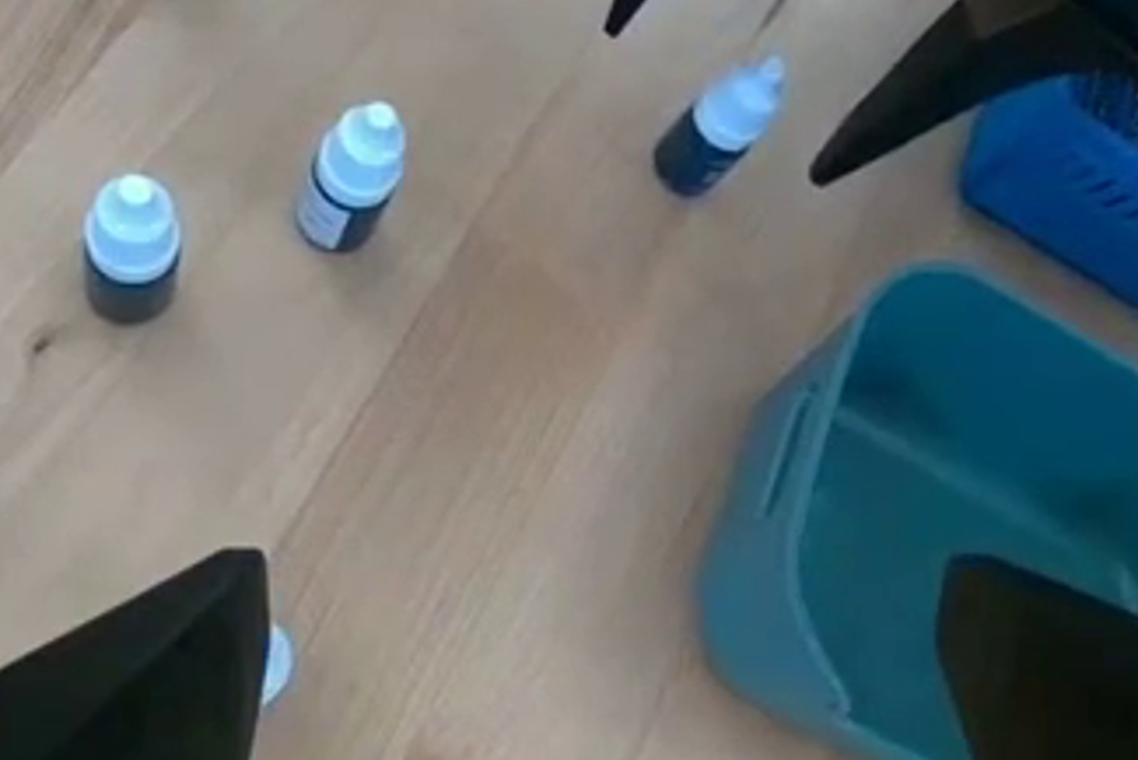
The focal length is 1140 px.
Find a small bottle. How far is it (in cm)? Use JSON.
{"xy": [712, 134], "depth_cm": 28.6}
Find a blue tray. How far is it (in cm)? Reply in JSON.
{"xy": [961, 436], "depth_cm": 29.9}
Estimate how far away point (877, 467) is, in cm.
30.2
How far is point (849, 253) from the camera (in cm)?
32.3
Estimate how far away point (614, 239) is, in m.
0.298
